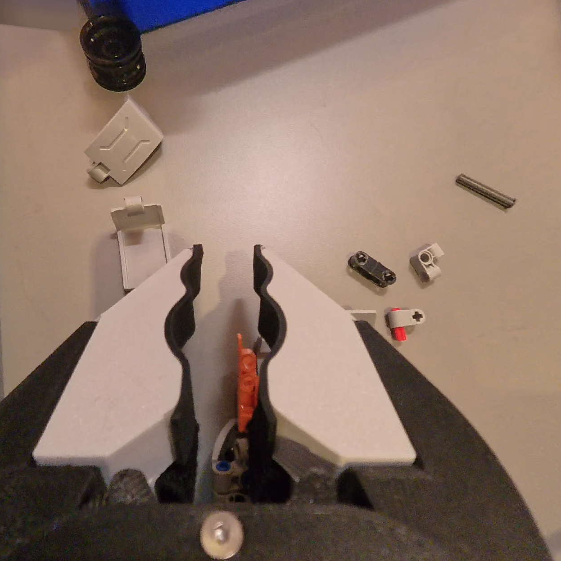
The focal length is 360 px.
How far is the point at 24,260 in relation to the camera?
16.1 centimetres

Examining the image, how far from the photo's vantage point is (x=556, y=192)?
9.00 inches

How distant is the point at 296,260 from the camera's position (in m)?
0.19

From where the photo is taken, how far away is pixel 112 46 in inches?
7.07

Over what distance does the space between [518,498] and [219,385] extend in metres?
0.12

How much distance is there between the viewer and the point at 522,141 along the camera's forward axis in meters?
0.23

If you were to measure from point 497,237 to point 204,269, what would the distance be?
0.516 feet

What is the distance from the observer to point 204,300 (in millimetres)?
175

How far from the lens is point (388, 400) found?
0.08 meters

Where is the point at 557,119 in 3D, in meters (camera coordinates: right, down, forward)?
(0.158, -0.095, 0.242)

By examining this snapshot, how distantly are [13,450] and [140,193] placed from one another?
5.83 inches

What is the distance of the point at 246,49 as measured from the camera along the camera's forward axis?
0.702 ft

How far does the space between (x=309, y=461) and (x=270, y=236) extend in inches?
5.28

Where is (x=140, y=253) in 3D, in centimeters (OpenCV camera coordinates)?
(-7.1, -1.4, 17.2)

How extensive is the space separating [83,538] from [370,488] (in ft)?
0.14

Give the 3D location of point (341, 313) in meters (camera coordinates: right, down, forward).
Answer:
(0.015, 0.009, 0.101)

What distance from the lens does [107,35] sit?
0.18m
